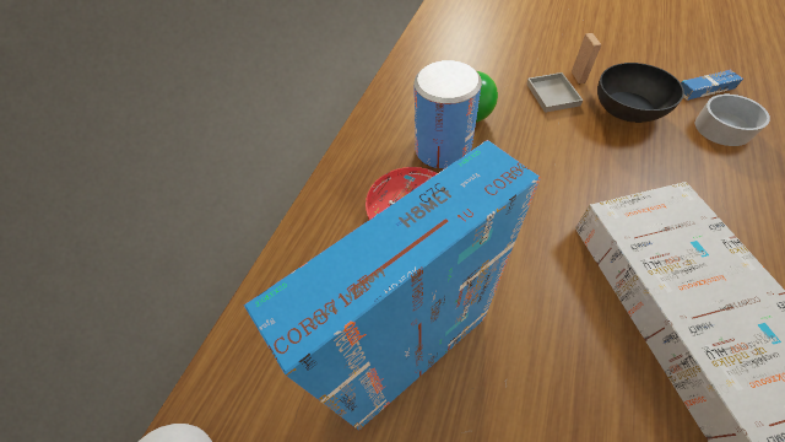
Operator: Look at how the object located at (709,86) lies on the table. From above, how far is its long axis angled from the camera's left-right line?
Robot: 15°.
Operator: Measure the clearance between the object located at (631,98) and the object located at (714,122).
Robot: 34 mm.
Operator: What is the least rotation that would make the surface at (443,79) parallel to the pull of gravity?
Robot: 90°.
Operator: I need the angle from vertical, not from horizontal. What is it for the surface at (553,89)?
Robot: 90°.
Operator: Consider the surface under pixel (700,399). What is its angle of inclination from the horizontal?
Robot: 90°.
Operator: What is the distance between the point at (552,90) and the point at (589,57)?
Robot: 61 mm.
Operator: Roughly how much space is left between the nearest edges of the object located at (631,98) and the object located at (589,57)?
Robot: 25 mm.
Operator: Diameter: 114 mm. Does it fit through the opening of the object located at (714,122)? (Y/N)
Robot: N.
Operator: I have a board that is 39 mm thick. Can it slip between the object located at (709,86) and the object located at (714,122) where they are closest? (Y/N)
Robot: N.
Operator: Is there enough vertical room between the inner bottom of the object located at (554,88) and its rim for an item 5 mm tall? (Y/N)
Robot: Y.
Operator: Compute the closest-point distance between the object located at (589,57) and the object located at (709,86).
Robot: 121 mm.
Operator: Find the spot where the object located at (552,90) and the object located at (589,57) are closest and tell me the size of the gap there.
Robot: 19 mm.
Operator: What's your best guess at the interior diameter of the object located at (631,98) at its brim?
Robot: 96 mm.
